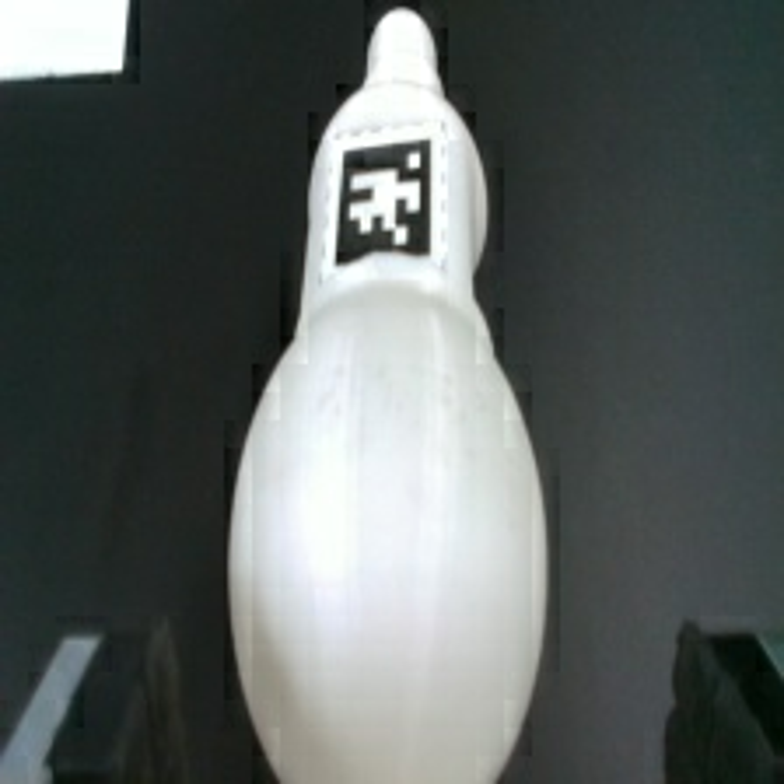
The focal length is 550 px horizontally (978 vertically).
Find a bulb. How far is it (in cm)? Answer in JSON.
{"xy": [386, 558], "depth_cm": 8.1}
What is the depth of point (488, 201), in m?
0.169
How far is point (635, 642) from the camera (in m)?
0.135
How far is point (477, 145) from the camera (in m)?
0.175
